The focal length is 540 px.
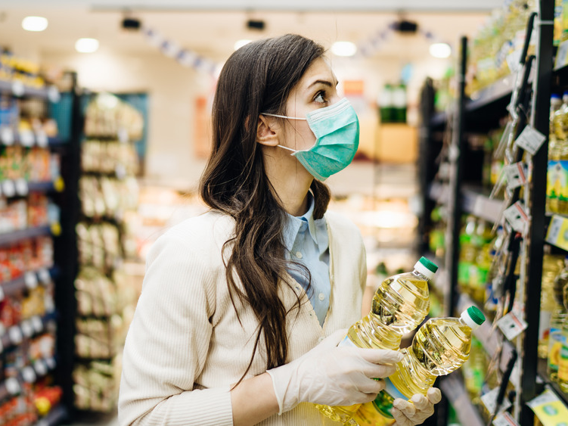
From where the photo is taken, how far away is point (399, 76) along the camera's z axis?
26.1ft

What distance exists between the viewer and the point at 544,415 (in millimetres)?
1372

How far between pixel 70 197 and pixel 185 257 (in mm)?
3308

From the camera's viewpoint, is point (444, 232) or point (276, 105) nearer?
point (276, 105)

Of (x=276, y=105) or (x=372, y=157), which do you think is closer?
(x=276, y=105)

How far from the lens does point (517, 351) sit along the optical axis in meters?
1.55

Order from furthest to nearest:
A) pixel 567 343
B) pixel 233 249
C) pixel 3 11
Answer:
pixel 3 11
pixel 567 343
pixel 233 249

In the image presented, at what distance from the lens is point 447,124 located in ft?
11.1

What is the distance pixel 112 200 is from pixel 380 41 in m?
3.50

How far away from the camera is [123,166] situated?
462 centimetres

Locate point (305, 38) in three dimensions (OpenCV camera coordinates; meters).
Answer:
(0.06, -0.45, 1.39)

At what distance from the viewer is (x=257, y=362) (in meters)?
1.25

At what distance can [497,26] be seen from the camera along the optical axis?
2.58 metres

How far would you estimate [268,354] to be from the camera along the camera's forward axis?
48.6 inches

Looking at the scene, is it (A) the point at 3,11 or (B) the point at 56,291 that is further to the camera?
(A) the point at 3,11

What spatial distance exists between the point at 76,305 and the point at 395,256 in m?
3.29

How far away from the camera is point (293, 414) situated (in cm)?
127

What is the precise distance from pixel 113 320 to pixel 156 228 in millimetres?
2102

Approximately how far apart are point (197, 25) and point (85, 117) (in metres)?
3.43

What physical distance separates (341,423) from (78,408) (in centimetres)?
357

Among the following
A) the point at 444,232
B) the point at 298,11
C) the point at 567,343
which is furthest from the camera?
the point at 298,11

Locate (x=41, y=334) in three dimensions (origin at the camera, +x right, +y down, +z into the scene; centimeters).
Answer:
(-188, 94, 414)

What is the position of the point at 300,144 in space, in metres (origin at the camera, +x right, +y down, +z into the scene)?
(0.04, -0.18, 1.41)
